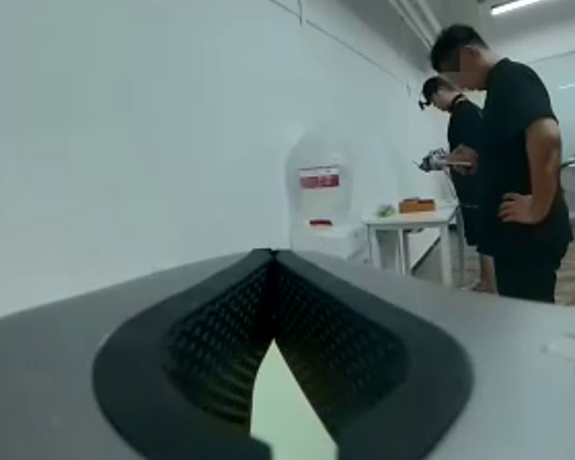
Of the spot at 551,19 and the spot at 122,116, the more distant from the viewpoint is the spot at 551,19.
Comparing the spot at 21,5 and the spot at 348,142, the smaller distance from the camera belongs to the spot at 21,5.
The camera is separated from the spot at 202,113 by 107 cm.
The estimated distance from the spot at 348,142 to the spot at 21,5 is 141 cm.
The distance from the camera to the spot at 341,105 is 196 cm.
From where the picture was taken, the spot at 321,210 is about 146 cm away.
